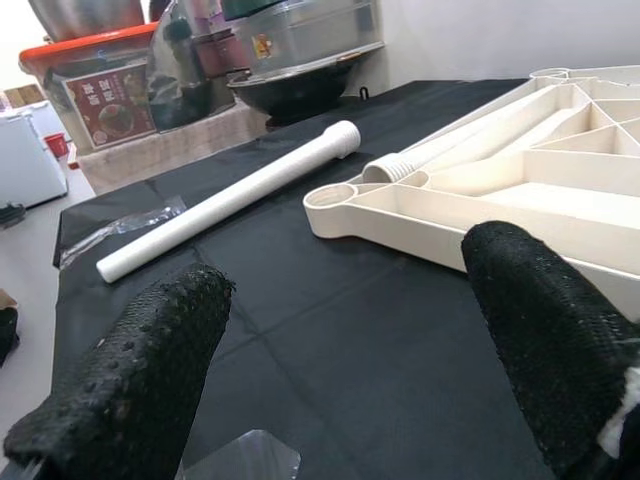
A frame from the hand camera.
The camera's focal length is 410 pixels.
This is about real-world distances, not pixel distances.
The direct distance between the point at [87, 215] and the point at [480, 169] works out to 0.592 m.
The point at [425, 75] sits 0.959 m from the camera.
The image puts the point at [106, 123] at a depth of 1.146 m.
Relative to the camera, the point at [480, 169] is deeper than the point at [402, 359] by 0.147 m.
The point at [425, 75] and the point at [94, 95] are 0.883 m apart.
Between the point at [106, 123] and the point at [402, 359], the distance is 1.180 m.
The z-distance from the camera to the point at [94, 95] is 1.113 m.
The range from the camera to the point at [87, 215] is 0.654 m.
